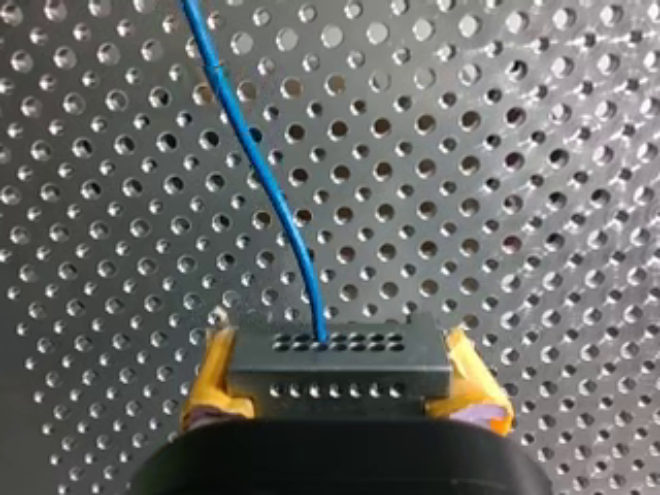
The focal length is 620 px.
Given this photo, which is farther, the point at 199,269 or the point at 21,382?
the point at 21,382

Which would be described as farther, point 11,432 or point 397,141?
point 11,432

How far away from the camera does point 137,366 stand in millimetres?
329

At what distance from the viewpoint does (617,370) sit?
1.056 feet

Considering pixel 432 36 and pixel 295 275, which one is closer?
pixel 432 36

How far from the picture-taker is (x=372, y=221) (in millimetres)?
302

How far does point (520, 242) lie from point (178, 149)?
0.170m

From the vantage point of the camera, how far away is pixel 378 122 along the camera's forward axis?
29.2 centimetres

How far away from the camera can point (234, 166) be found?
298 millimetres

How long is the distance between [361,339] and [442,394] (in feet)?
0.064

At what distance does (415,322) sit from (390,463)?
52 millimetres

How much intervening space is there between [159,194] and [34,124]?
0.212 ft

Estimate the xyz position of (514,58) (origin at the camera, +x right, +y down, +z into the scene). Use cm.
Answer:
(8.1, -8.3, 27.7)

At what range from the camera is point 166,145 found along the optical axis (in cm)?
29.8

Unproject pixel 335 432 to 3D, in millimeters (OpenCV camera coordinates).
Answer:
(1, 25, 82)

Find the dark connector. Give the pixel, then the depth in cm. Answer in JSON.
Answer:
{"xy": [339, 361], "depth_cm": 11.5}

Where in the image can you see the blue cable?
[269,174]

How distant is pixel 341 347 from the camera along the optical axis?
121 mm

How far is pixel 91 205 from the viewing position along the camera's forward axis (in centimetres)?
30.3
